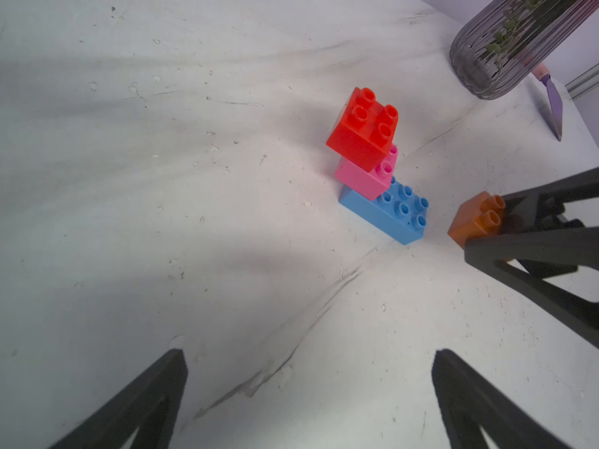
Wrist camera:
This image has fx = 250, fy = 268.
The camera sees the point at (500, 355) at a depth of 19 cm.
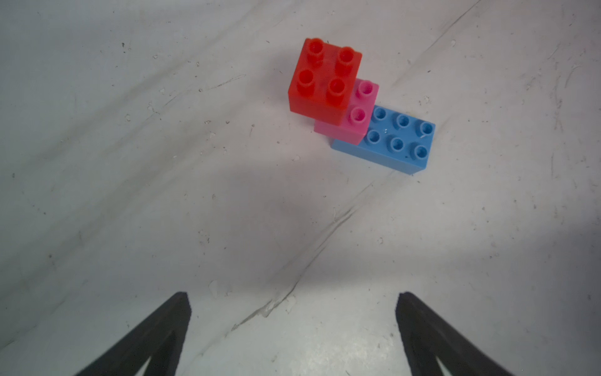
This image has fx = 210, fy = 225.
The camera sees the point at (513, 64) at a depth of 17 cm.
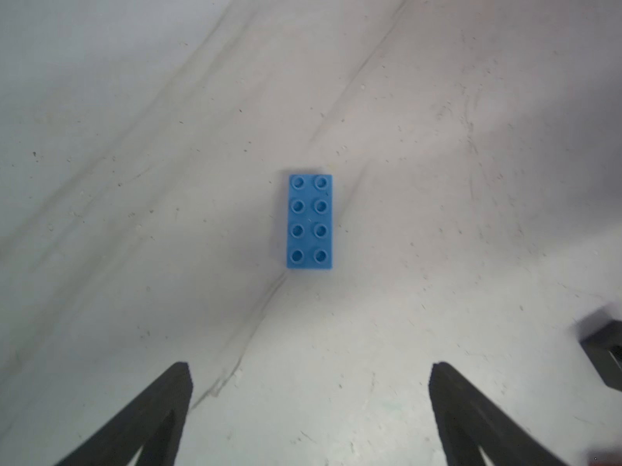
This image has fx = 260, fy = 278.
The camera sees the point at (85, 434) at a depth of 18 cm.
